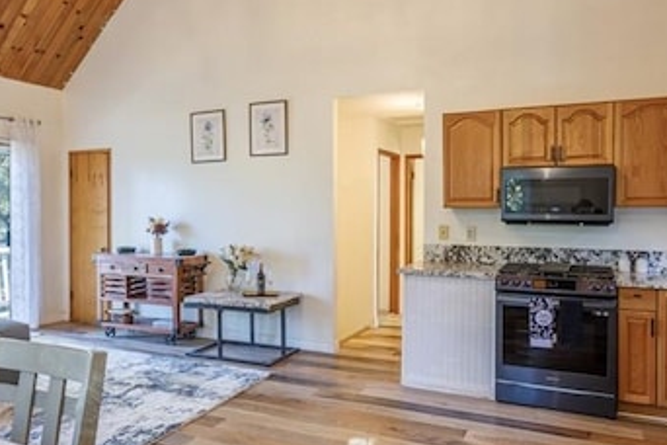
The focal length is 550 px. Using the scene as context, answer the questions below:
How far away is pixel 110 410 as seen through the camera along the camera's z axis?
3.66 meters

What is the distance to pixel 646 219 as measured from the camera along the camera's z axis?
4086 millimetres

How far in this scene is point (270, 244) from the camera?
541 cm

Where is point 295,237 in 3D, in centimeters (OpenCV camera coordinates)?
(-37, 14, 529)

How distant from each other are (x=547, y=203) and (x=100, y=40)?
5182mm

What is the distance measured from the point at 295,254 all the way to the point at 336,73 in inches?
68.2

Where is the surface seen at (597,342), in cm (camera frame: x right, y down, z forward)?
(169, 77, 359)

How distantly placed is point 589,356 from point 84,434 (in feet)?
10.5

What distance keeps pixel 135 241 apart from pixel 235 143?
1725 millimetres

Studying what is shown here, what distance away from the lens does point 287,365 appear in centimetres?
473

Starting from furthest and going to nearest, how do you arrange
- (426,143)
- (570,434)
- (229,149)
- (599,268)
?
(229,149) > (426,143) > (599,268) > (570,434)

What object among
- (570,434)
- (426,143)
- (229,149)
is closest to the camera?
(570,434)

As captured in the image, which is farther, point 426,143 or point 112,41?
point 112,41

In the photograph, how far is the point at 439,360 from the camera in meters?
4.13

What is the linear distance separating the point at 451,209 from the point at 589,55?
1.54 metres

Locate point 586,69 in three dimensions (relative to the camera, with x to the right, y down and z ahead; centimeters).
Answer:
(189, -115, 420)

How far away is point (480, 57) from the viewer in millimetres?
4502

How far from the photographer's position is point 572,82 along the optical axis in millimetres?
4238

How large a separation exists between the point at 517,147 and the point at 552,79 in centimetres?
64

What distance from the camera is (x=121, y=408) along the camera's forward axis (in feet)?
12.1

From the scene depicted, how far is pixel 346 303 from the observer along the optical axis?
5.46m

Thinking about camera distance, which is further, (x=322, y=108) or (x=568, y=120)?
(x=322, y=108)
